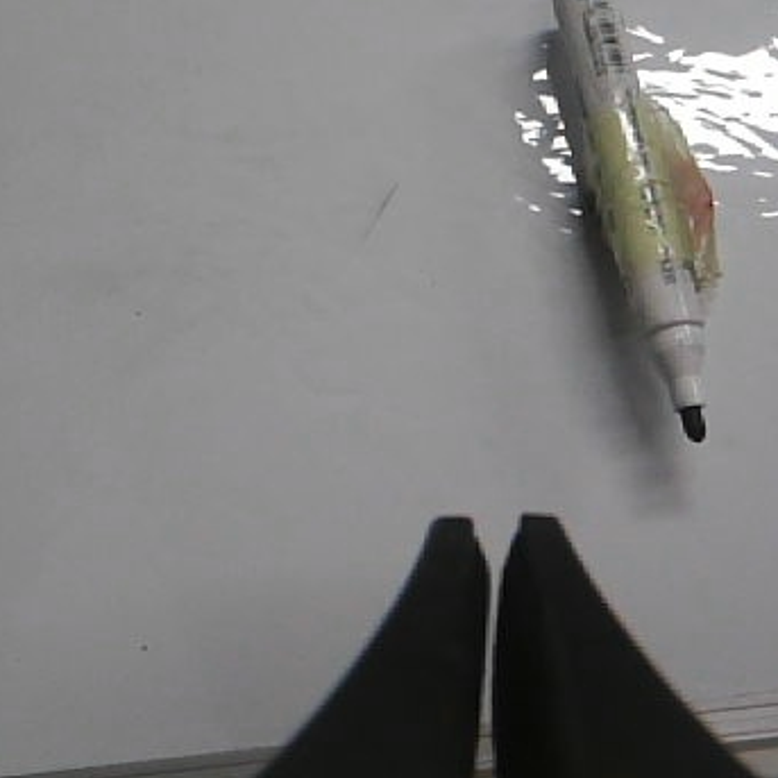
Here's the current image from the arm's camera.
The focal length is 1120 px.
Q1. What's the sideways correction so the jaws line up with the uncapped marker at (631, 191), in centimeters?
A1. right by 3.4

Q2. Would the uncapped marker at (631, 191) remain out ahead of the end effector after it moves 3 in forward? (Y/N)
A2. Y

